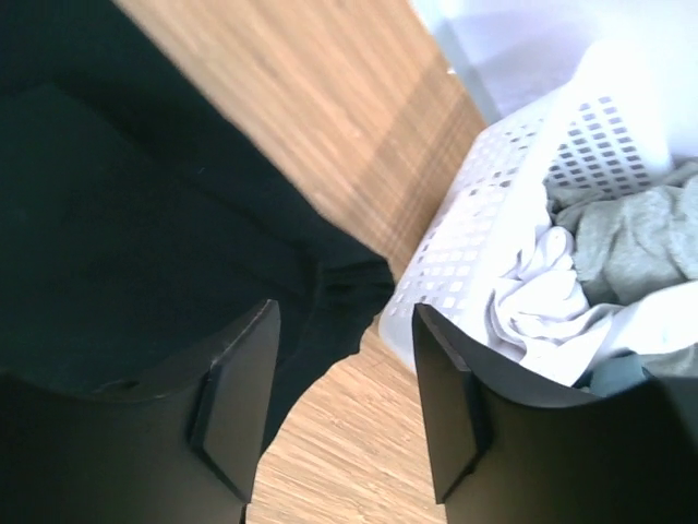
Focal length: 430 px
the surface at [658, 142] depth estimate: 307 millimetres
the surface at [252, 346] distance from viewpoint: 112 millimetres
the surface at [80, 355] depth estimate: 205 millimetres
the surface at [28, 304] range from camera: 191 millimetres
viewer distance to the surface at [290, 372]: 274 millimetres
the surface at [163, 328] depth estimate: 226 millimetres
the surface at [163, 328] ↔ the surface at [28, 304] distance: 60 millimetres
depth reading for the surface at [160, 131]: 215 millimetres
